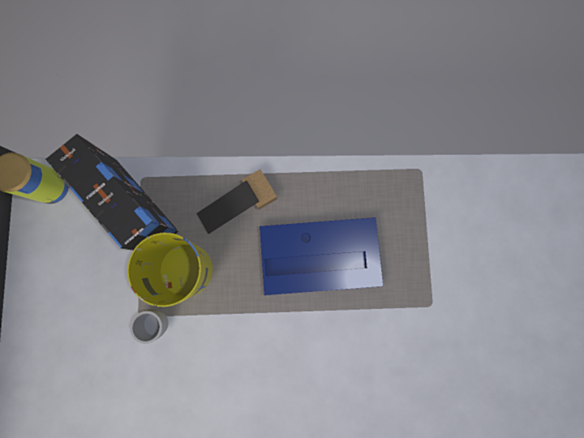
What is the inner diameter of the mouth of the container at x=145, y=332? 0.047 m
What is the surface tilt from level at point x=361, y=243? 0°
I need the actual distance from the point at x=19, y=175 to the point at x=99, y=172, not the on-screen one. 0.147 m
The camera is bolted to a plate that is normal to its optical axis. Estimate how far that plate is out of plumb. 82°
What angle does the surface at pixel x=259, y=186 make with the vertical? 90°
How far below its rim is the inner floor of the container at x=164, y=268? 0.134 m
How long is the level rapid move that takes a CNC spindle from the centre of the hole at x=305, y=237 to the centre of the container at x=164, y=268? 0.231 m
